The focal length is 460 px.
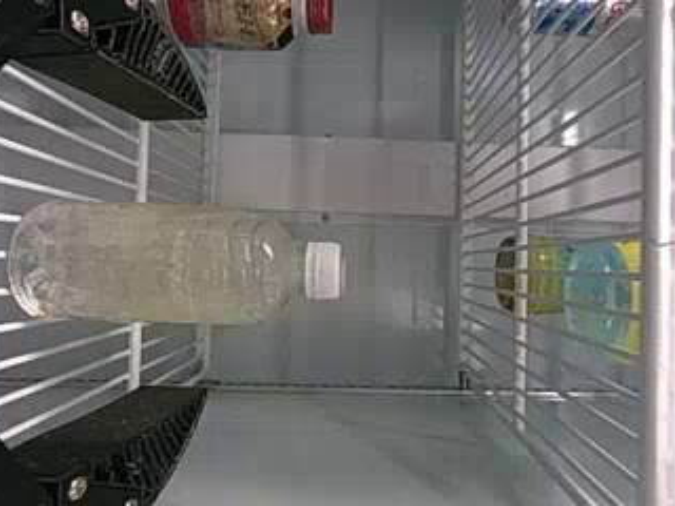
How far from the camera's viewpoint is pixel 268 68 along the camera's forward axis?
532 millimetres

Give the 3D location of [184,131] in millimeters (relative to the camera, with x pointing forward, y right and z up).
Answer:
(511, -165, 132)

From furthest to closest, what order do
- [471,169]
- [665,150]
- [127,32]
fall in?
[471,169], [665,150], [127,32]

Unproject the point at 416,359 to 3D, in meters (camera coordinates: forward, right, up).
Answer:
(0.523, 0.092, -0.123)

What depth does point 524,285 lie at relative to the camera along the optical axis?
1.071 ft

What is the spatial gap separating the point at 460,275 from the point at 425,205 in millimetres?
86

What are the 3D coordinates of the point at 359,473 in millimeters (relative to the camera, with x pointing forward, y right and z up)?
(294, 15, -142)

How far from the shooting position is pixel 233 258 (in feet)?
0.73

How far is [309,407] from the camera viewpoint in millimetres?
427

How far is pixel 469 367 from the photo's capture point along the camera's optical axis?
1.521 ft

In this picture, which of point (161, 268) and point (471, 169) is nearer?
point (161, 268)

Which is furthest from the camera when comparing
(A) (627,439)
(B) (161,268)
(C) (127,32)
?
(A) (627,439)

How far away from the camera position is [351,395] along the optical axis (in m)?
0.47

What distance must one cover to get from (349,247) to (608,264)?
334mm

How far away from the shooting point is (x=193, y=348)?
0.51 metres

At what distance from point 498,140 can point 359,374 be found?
0.31m

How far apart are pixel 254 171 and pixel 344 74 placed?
0.505 ft

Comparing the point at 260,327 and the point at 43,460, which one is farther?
the point at 260,327

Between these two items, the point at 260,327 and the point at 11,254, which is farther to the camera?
the point at 260,327

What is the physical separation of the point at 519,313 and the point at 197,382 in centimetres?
33.7

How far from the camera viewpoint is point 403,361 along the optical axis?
1.716ft

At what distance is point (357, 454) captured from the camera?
32.4 centimetres

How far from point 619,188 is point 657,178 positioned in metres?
0.39
